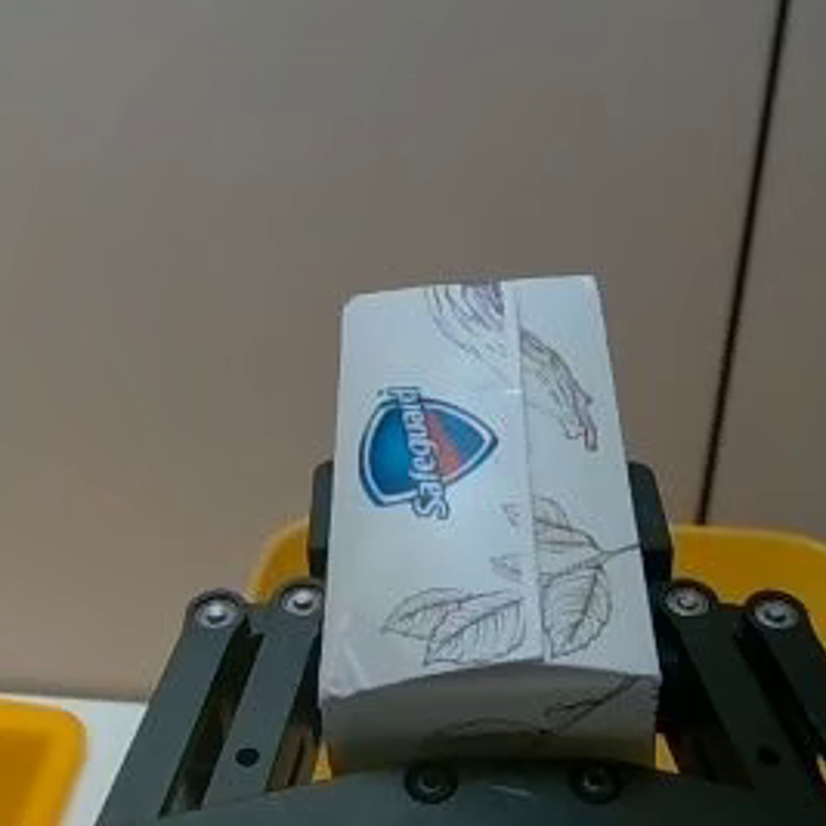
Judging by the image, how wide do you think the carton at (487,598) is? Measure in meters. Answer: about 0.033 meters
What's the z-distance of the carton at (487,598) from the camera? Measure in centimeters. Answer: about 12.5 centimeters
